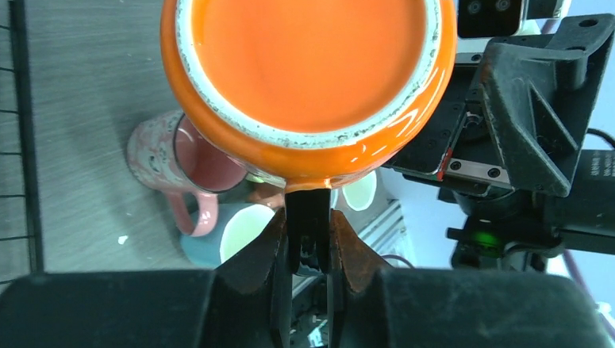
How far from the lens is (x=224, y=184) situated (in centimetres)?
34.0

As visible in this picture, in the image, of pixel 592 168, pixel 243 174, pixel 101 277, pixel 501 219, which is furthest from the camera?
pixel 243 174

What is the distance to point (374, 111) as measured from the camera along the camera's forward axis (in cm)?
9.6

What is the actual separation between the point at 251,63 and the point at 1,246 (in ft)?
1.091

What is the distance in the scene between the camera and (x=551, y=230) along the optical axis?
9.45 inches

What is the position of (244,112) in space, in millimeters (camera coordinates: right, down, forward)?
(-18, -17, 97)

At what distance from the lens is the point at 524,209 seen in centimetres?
25.6

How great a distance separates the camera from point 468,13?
230mm

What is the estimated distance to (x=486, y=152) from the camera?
187 millimetres

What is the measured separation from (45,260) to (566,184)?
404 mm

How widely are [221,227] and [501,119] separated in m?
0.276

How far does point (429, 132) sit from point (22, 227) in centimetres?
35.3

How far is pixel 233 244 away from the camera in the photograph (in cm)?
35.0

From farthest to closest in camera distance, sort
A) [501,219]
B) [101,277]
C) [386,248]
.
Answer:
1. [386,248]
2. [501,219]
3. [101,277]

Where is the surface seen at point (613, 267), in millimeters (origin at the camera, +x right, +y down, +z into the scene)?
(518, 159, 566)

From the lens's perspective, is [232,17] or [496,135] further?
[496,135]

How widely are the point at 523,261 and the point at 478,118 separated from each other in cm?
15.0

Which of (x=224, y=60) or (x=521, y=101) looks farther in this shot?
(x=521, y=101)

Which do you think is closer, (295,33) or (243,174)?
(295,33)

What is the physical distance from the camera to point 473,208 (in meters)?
0.259

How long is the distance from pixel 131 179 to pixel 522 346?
0.408 meters

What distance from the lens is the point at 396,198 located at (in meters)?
0.799

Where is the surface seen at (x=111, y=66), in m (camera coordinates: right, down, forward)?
(-0.208, -0.114, 0.365)
